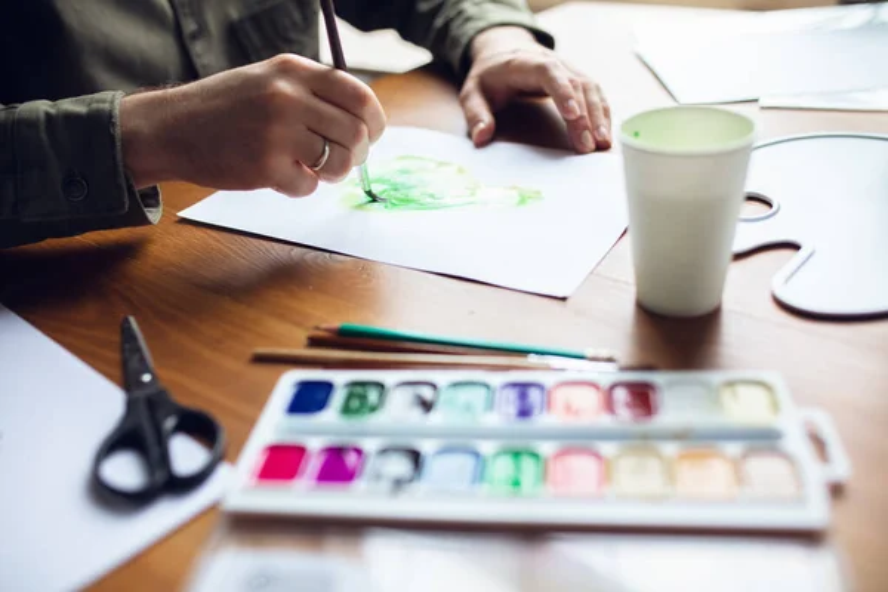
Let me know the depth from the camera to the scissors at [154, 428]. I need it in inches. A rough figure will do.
Estimated at 22 in.
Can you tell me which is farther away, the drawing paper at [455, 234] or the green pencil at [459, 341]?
The drawing paper is the more distant one.
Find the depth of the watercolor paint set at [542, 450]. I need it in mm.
Approximately 520 mm.
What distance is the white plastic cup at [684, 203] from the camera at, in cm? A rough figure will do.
Close to 57 cm.
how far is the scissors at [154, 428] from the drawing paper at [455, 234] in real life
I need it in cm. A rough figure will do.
Around 23 cm.
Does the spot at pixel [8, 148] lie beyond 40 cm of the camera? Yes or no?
Yes.
